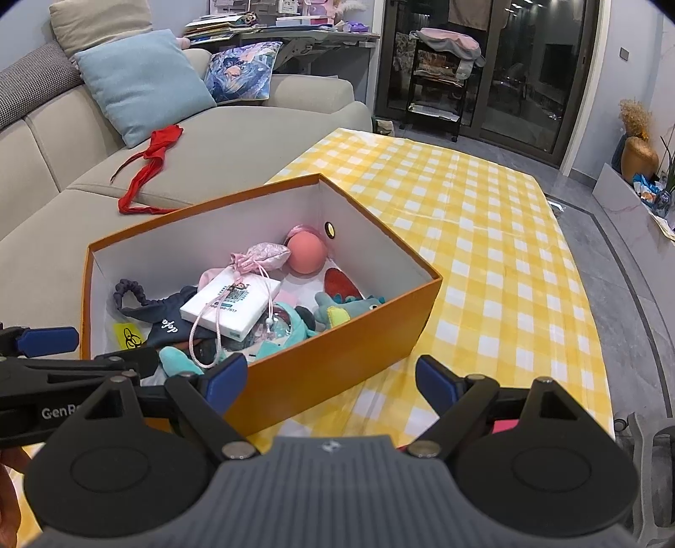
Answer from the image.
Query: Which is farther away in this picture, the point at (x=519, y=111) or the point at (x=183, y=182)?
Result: My answer is the point at (x=519, y=111).
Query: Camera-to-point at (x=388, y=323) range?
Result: Close to 239 millimeters.
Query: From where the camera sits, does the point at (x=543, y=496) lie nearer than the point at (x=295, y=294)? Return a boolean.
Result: True
